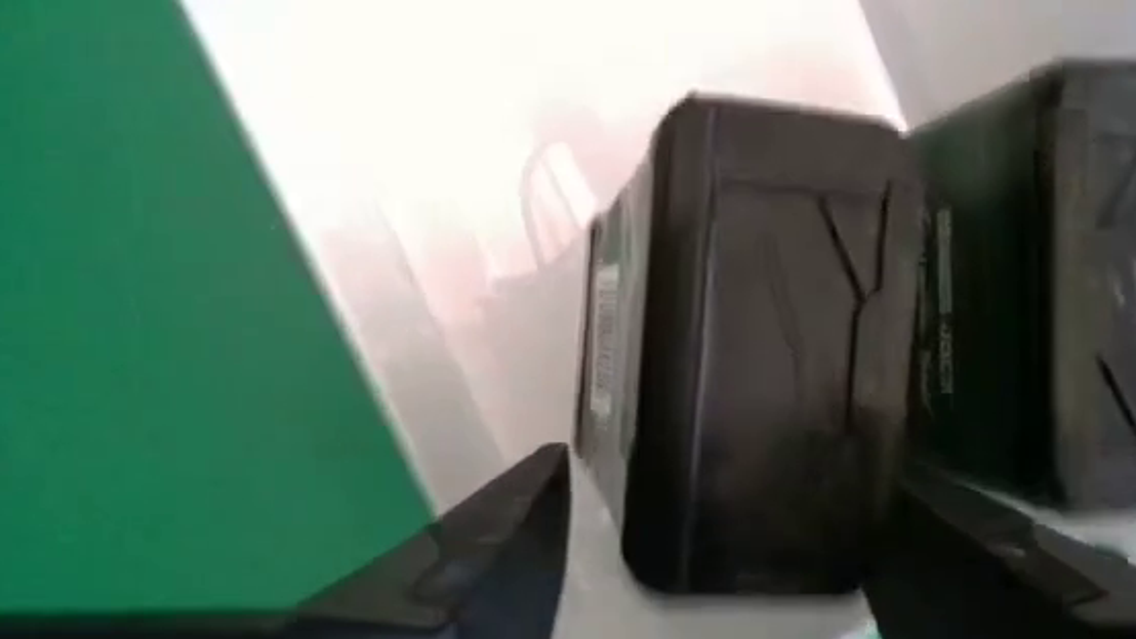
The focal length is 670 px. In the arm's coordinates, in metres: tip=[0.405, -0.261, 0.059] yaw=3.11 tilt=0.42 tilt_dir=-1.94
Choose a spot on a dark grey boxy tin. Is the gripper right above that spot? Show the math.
Dark grey boxy tin: at (759, 338)
Where the gripper would land: (701, 483)
Offset right in the image ≈ -0.003 m
Offset up in the image ≈ 0.021 m
Image right, in the arm's axes = (cos(yaw), sin(yaw)) = (cos(3.11), sin(3.11)) = (-1.000, 0.032)
Image up, in the arm's axes = (-sin(yaw), cos(yaw)) = (-0.032, -1.000)
Move = offset right × image right + offset up × image up = -0.003 × (-1.000, 0.032) + 0.021 × (-0.032, -1.000) = (0.002, -0.021) m
New position = tip + move = (0.405, -0.261) + (0.002, -0.021) = (0.407, -0.282) m
Length of the move = √(0.002² + (-0.021)²) = 0.021 m
Lined up (within 0.02 m)? 0.021 ≥ 0.02, so no
